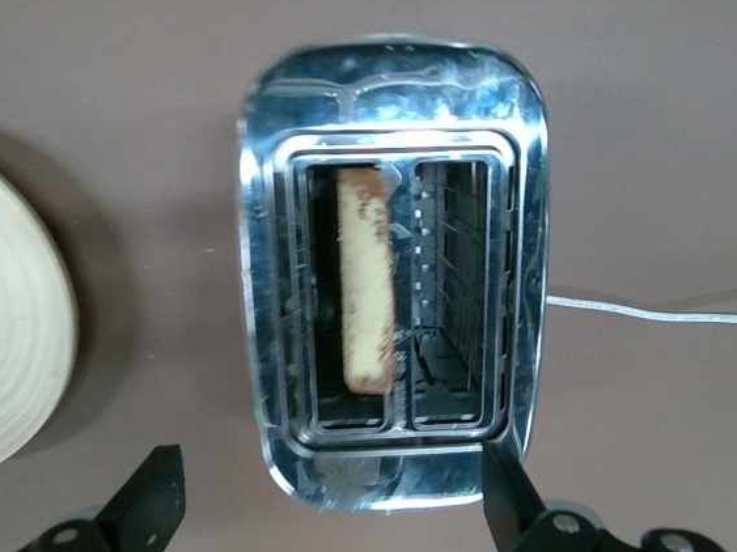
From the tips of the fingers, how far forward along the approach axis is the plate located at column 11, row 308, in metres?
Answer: 0.245 metres
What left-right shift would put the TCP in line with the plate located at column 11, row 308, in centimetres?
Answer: Left by 27.4 centimetres
